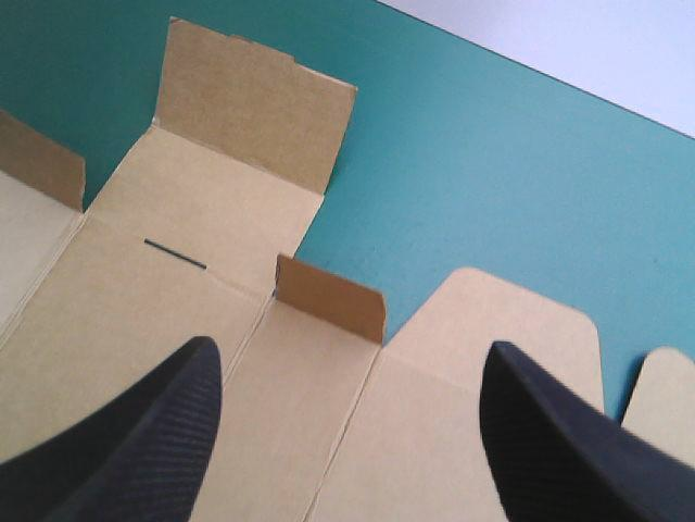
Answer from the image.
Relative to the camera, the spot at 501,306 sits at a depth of 17.6 inches.
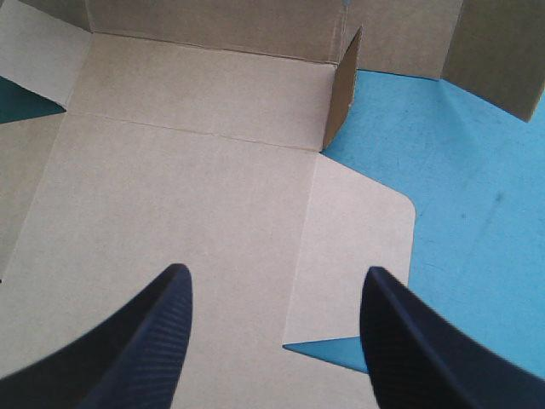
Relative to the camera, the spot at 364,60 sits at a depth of 17.2 inches.
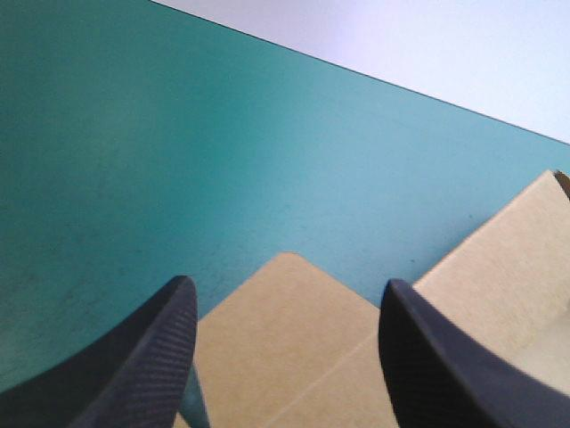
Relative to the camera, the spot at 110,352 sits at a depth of 3.2 inches.
